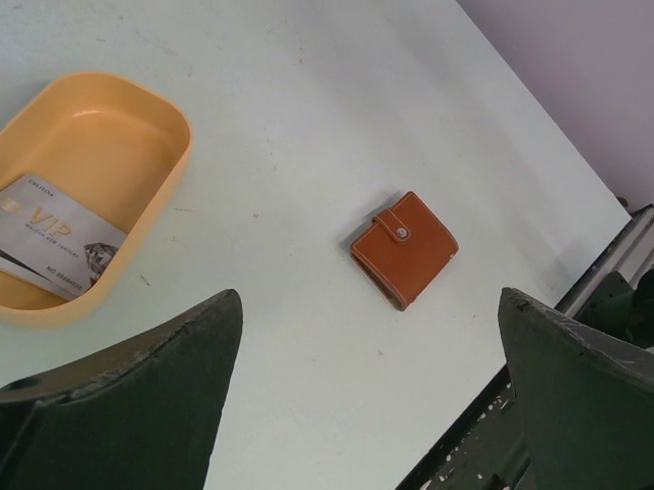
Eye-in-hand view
Input: For the yellow tray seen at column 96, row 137, what's the left/right correction for the gripper, in cm?
Output: left by 22.0 centimetres
Input: How far forward of the tool tip is the card holder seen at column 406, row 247, along the tool axis, in cm?
Output: approx. 18.7 centimetres
Input: 10 centimetres forward along the gripper axis — would that still leave it short of the yellow tray?
Output: yes
